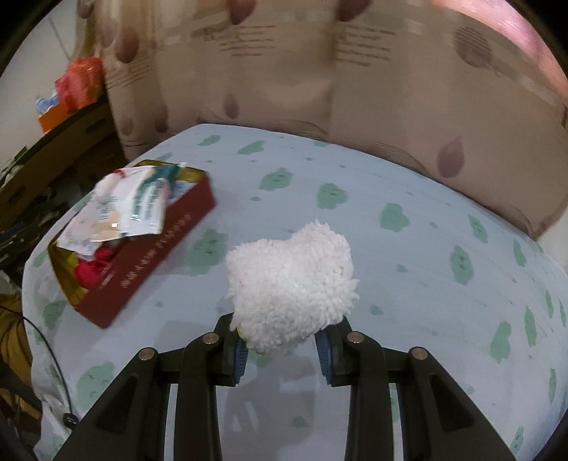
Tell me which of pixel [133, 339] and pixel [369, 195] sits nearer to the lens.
pixel [133, 339]
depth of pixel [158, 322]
17.7 cm
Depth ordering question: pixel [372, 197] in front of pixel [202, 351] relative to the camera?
no
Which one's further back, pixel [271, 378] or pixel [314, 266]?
pixel [271, 378]
